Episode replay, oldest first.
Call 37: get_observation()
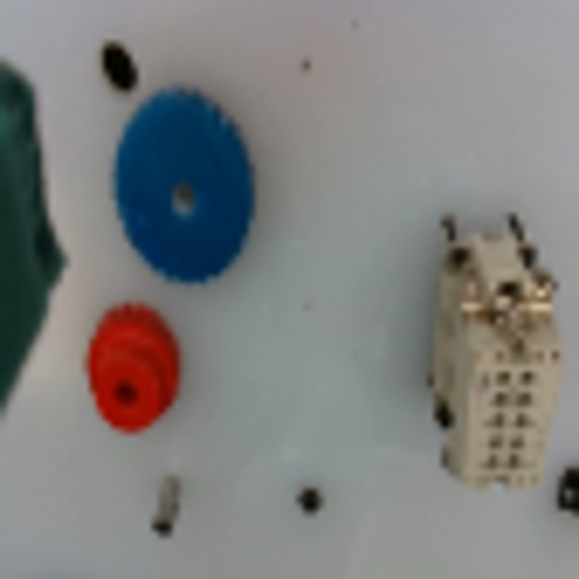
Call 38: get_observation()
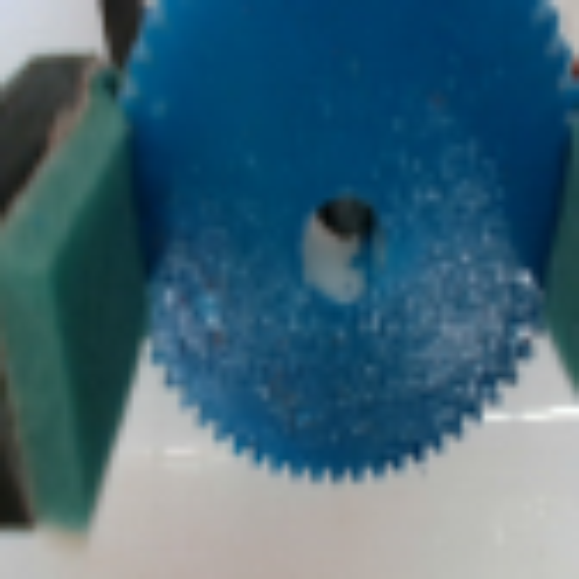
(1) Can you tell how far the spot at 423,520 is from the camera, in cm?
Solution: 44.4 centimeters
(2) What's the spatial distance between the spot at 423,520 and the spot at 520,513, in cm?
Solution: 9.4 centimeters
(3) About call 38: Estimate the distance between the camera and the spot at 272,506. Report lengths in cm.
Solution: 45.3 centimeters
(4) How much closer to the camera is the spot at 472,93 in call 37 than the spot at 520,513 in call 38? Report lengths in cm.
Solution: 15.8 centimeters
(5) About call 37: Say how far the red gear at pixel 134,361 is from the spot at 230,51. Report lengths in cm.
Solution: 20.4 centimeters
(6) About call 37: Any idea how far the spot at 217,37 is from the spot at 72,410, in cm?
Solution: 28.7 centimeters
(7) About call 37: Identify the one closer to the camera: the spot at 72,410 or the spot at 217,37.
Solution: the spot at 217,37
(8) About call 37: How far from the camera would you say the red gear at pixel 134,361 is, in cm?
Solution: 33.1 centimeters
